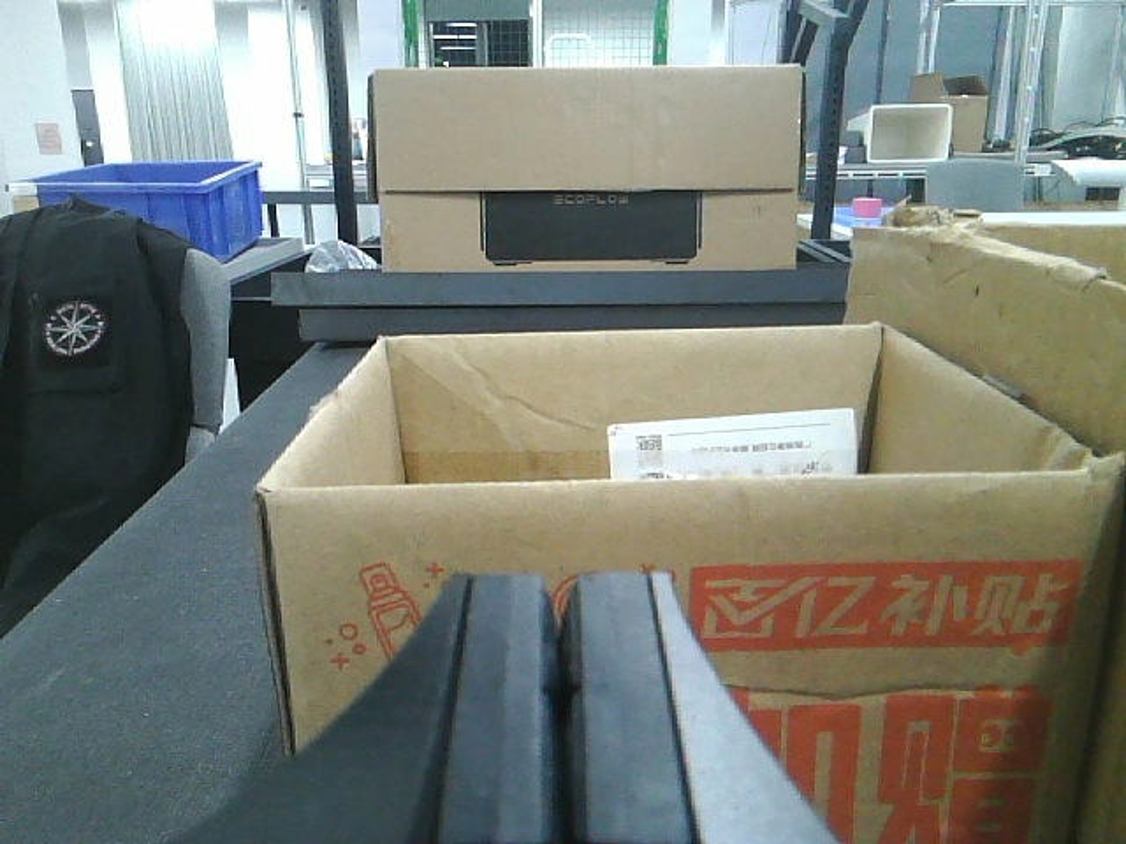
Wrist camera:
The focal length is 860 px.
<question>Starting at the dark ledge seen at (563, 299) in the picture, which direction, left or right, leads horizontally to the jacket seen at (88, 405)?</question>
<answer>left</answer>
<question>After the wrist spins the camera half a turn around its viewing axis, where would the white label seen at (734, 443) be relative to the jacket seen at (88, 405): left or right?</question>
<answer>left</answer>
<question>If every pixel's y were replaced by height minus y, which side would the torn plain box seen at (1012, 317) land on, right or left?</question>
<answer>right</answer>
